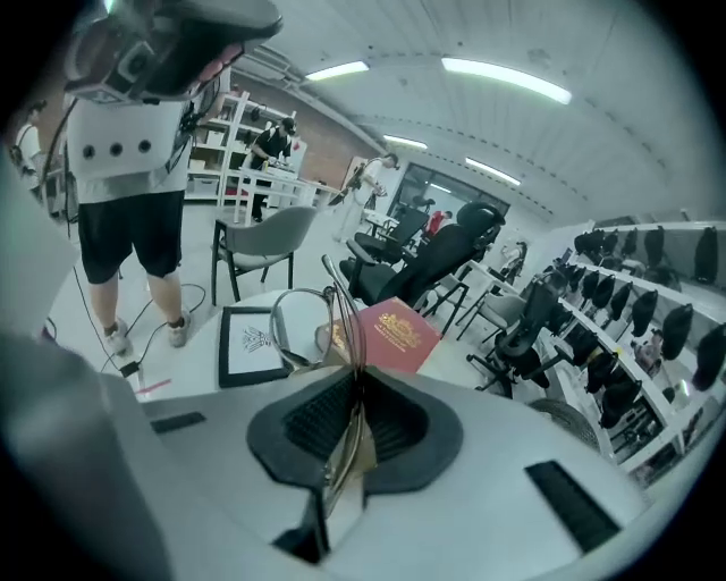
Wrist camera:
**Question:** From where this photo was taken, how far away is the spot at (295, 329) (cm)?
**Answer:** 33.0 centimetres

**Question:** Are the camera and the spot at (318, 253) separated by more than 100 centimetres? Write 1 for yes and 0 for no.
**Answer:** 1

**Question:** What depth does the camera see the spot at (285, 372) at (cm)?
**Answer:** 23.2 centimetres

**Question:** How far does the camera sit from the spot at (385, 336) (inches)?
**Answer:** 13.5 inches

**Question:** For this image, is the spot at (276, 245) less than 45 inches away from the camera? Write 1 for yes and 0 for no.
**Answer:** 1

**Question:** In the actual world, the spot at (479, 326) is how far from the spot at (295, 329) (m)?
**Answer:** 2.796 metres

